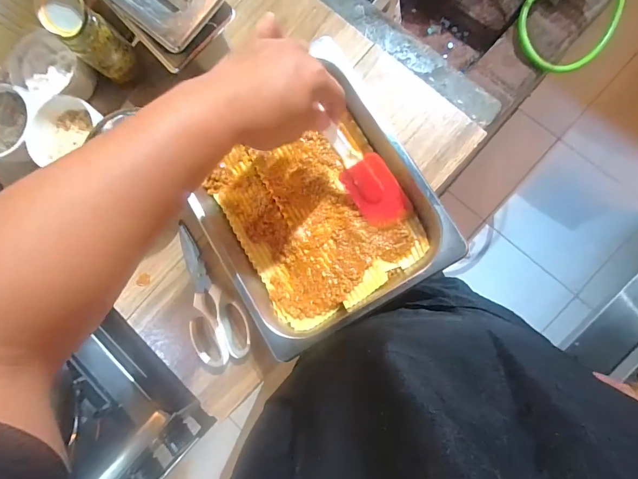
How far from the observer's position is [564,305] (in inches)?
50.02

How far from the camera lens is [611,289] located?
47.41 inches

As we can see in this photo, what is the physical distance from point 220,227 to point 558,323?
128.5 cm

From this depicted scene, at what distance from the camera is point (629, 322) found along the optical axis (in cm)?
115.6

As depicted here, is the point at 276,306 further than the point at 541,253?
No

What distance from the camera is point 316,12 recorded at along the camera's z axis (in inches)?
20.80

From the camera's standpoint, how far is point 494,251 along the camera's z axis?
53.35 inches

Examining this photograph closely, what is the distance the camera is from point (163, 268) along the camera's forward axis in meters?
0.531

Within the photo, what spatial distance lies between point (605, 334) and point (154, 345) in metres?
1.335

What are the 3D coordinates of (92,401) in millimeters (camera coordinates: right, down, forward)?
(-378, 270, 607)

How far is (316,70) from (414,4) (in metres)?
0.639

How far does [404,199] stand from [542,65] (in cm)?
50.3

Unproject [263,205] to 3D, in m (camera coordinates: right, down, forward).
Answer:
(-0.076, -0.046, 0.492)

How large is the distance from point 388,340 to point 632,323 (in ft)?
4.169

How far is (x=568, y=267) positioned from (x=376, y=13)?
115.2cm

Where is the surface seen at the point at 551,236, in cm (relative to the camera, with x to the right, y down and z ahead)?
(81.9, -1.0, 129.2)

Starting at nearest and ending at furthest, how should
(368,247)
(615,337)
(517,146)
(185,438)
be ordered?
(368,247), (185,438), (615,337), (517,146)

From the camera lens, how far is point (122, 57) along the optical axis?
20.31 inches

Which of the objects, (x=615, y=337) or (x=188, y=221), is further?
(x=615, y=337)

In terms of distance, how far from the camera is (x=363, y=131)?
0.482 metres

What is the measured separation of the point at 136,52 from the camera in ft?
1.745

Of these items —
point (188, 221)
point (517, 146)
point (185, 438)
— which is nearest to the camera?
point (188, 221)

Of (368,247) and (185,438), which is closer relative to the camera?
(368,247)
